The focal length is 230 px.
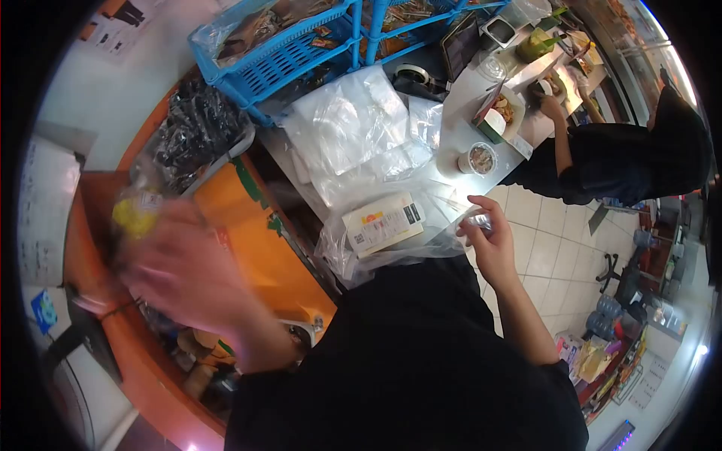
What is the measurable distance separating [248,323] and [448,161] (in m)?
0.614

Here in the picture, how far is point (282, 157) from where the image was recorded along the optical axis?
570mm

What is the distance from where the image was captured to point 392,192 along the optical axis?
0.573m

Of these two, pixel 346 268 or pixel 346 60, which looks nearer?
pixel 346 268

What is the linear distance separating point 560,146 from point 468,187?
0.381 m

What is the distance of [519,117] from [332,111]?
0.605 m

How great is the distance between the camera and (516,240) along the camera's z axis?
1.629 m

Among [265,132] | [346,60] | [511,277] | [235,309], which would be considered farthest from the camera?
[265,132]

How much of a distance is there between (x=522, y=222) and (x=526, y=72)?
1.293 m

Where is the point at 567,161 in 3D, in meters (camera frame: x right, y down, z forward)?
(0.630, -0.237, 0.522)

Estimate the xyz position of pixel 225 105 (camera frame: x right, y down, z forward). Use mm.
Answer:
(-363, -319, 417)

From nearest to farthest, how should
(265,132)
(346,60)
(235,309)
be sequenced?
(235,309), (346,60), (265,132)

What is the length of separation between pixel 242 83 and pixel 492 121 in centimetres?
68.8

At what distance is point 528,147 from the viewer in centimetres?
62.7

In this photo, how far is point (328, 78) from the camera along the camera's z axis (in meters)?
0.533

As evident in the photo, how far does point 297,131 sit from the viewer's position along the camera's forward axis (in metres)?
0.495

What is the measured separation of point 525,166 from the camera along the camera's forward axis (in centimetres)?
81.1

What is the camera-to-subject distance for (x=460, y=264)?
0.512m

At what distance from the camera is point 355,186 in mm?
546

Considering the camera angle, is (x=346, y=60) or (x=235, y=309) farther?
(x=346, y=60)

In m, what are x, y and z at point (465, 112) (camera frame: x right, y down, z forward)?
(0.287, -0.379, 0.601)

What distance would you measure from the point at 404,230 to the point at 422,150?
0.220m
